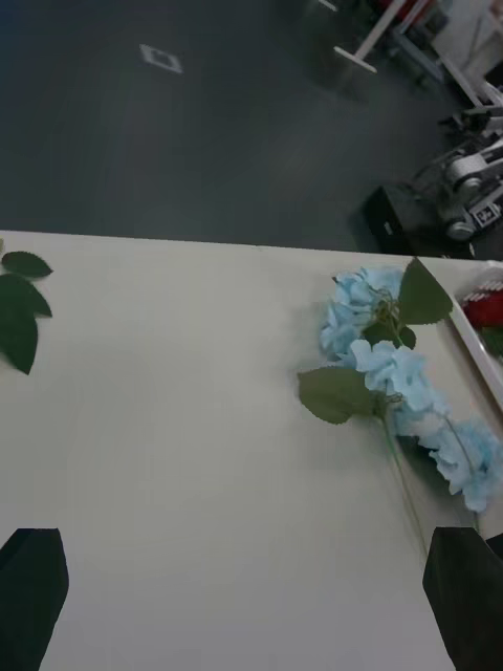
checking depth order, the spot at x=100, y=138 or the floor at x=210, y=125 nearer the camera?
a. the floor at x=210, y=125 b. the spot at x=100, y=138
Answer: b.
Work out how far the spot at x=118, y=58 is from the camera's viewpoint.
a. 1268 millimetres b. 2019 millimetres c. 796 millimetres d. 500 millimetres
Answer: b.
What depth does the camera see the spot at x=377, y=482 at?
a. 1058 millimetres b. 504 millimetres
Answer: b.
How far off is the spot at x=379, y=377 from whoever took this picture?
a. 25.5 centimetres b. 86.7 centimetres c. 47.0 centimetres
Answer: c.
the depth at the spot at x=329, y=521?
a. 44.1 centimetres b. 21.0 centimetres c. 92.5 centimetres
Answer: a.
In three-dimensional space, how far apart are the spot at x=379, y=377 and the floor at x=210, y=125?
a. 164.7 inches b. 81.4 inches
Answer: b.
